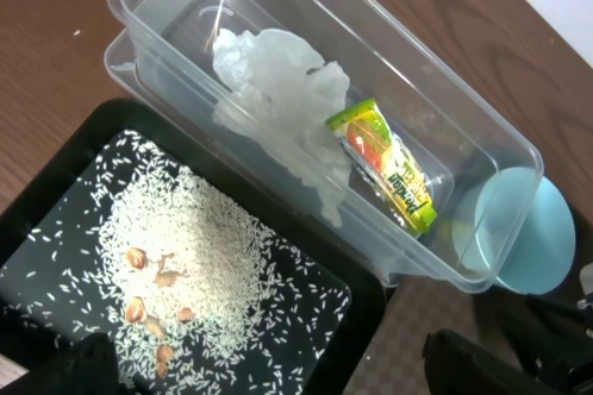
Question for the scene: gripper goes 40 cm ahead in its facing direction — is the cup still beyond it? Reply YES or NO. NO
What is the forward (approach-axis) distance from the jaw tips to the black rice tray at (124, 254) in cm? Approximately 19 cm.
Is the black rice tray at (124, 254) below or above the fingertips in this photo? In the photo, the black rice tray at (124, 254) is above the fingertips.
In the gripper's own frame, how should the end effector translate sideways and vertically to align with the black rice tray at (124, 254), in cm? Move the gripper 11 cm left and 9 cm down.
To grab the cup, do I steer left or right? It's right for the cup.
